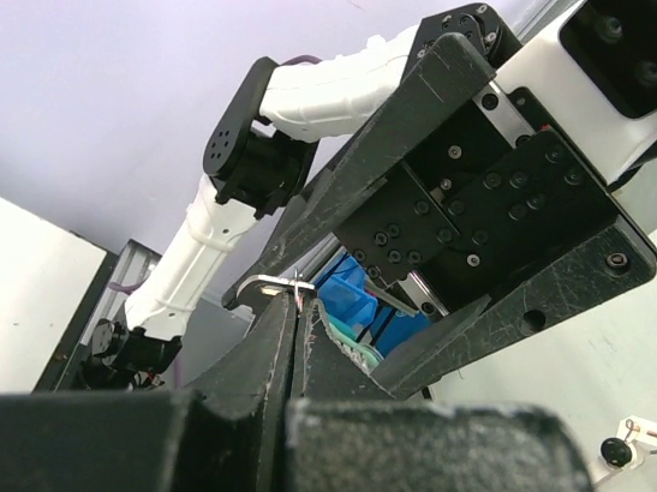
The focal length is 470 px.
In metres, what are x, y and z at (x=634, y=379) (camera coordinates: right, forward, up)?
(1.282, 1.984, -0.561)

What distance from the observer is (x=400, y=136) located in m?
0.162

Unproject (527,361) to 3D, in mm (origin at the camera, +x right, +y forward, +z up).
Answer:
(1028, 2446, -598)

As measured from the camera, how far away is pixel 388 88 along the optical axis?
33.2 centimetres

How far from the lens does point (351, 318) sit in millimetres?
1199

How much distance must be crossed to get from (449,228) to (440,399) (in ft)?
9.215

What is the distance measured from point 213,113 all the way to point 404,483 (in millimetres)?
764

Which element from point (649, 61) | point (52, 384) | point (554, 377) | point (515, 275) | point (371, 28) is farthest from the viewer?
point (554, 377)

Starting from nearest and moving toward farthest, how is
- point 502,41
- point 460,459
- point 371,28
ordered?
point 460,459, point 502,41, point 371,28

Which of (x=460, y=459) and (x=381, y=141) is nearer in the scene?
(x=460, y=459)

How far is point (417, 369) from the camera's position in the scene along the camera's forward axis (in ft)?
0.516

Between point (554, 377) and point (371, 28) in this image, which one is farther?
point (554, 377)

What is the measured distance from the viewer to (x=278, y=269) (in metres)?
0.159

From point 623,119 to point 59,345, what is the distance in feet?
2.181

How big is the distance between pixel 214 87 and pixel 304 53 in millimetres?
145

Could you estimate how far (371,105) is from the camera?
1.159ft

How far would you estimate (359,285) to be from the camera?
1.268 m

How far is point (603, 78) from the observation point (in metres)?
0.156

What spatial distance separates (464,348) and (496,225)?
5.0 centimetres

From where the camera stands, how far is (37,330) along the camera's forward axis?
603 millimetres

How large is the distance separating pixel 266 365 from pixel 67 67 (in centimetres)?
74.9

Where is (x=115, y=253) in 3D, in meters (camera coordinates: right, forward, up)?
(-0.385, 0.841, -0.014)

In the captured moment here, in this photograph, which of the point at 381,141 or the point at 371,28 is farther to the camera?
the point at 371,28
